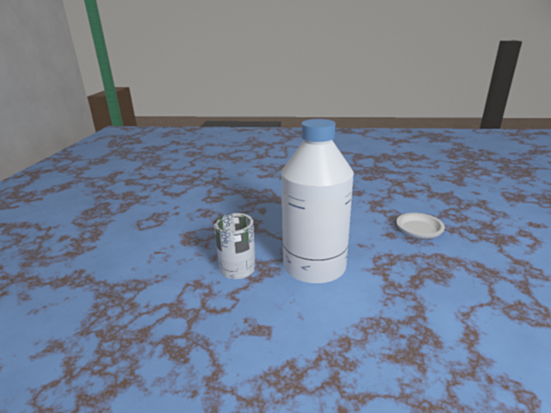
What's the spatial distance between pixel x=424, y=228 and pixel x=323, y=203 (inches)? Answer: 7.6 in.
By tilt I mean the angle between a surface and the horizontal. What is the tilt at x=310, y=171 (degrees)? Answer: 55°.
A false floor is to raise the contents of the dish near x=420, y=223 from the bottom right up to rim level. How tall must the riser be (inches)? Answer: 0.3 in.
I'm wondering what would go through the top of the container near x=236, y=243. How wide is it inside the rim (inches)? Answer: 1.4 in.
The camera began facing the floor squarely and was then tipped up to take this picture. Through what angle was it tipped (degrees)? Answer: 63°.
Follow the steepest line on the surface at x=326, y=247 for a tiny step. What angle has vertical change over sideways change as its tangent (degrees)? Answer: 90°.
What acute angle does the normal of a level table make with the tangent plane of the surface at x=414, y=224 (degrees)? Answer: 88°.
